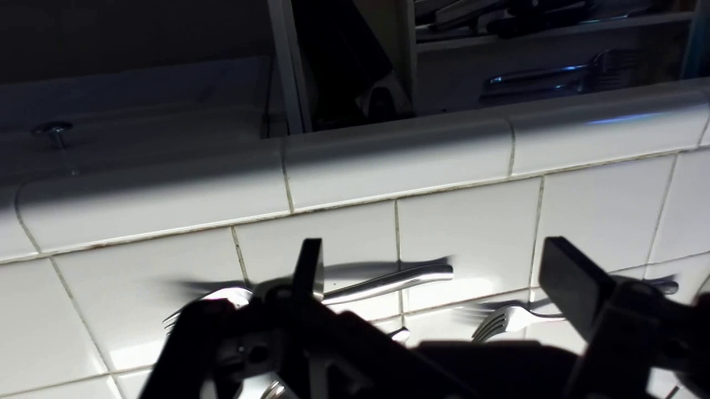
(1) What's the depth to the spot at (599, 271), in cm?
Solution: 12.9 centimeters or so.
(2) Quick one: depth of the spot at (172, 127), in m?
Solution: It's about 0.393 meters away.
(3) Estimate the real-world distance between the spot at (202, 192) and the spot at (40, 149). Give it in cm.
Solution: Around 21.6 centimeters, point to point.
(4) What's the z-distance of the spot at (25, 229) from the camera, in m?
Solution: 0.245 meters.
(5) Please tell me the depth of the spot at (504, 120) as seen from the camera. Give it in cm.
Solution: About 28.5 centimeters.
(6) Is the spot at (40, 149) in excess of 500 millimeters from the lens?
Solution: No.
